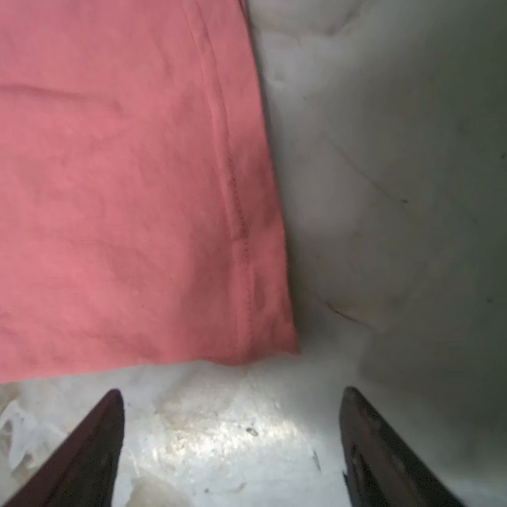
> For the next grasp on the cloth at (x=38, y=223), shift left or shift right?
Left.
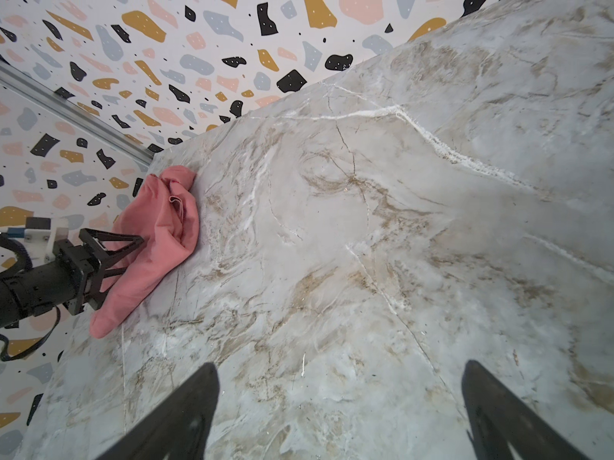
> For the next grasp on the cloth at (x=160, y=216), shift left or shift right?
Left.
